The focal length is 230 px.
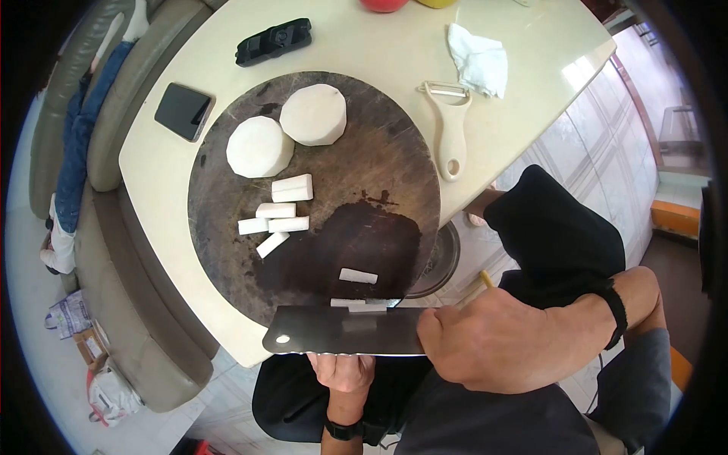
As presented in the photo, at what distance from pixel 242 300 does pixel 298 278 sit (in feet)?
0.29

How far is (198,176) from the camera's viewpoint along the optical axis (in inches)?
9.41

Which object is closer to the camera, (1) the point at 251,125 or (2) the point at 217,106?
(1) the point at 251,125

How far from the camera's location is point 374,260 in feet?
0.78

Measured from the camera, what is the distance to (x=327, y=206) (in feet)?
0.76

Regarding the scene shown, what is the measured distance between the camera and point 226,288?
10.33 inches

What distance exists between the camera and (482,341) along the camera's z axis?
0.12 meters

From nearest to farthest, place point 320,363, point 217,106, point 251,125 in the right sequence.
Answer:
point 251,125
point 320,363
point 217,106

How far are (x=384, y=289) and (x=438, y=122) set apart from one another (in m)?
0.20

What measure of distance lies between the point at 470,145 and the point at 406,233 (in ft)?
0.44

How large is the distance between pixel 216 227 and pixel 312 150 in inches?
5.98

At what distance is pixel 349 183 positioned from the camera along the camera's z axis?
8.92 inches

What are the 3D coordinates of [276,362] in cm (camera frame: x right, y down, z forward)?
(-16.3, 23.2, 37.6)

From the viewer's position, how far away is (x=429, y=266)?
0.74 meters

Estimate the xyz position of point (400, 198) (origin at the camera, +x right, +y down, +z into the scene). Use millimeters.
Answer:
(37, -40, 222)

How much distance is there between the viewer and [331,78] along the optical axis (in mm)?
203

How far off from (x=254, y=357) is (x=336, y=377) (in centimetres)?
21.2

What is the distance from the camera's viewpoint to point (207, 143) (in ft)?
0.75

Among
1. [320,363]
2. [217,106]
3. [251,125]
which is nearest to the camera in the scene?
[251,125]

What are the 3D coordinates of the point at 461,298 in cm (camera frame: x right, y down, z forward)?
(35.3, 21.0, 76.4)

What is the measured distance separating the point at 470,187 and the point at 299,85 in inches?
8.95

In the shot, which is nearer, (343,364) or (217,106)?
(343,364)
